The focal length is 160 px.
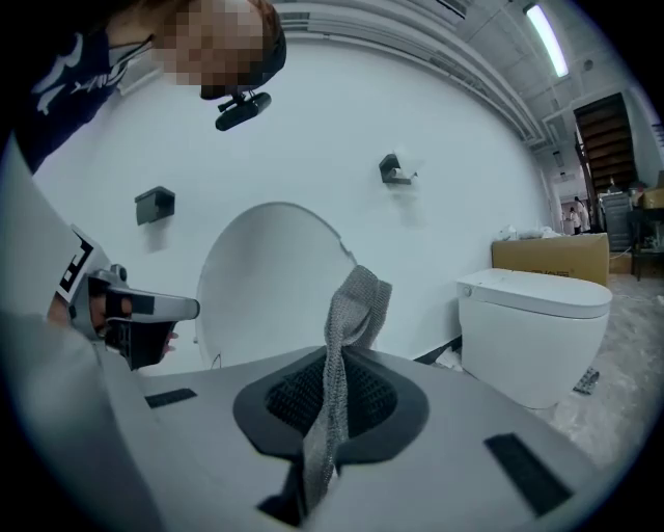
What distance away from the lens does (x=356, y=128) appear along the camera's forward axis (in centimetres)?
68.7

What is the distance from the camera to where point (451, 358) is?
728 mm

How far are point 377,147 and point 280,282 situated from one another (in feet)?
2.790

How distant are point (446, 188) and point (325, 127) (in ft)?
2.616

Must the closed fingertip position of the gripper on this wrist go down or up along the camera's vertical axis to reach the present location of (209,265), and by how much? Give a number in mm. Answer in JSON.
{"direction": "up", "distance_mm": 56}

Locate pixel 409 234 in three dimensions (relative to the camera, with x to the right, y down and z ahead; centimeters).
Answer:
(37.2, -16.4, 74.1)

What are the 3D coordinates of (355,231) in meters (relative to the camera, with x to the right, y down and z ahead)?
(0.088, -0.158, 0.684)

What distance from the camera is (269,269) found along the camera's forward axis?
1.023 feet

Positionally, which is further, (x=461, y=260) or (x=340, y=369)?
(x=461, y=260)

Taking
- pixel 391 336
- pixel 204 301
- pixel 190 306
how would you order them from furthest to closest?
1. pixel 391 336
2. pixel 204 301
3. pixel 190 306

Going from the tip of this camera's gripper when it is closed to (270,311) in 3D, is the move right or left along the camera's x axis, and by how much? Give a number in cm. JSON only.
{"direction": "left", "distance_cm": 12.2}

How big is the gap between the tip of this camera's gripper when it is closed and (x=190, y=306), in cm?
16.0

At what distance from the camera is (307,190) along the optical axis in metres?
0.642

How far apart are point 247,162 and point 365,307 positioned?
81.5 centimetres

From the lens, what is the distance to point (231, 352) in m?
0.256

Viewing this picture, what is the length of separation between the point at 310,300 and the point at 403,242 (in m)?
0.603

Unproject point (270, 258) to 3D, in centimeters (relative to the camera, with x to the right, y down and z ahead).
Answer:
(-13.7, -1.8, 31.5)

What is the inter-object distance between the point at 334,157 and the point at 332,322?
79.4cm

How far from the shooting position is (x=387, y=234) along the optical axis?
2.347ft

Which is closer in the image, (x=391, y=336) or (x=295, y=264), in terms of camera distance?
(x=295, y=264)

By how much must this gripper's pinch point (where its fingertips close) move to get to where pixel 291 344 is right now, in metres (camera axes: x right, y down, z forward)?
(-0.079, 0.097, 0.173)

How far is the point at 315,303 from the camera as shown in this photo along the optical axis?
0.996ft

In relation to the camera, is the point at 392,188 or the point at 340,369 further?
the point at 392,188

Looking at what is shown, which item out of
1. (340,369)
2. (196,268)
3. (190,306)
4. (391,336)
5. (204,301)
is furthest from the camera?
(391,336)

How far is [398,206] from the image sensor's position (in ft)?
2.393

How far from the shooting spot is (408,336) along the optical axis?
740 mm

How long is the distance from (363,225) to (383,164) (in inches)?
12.93
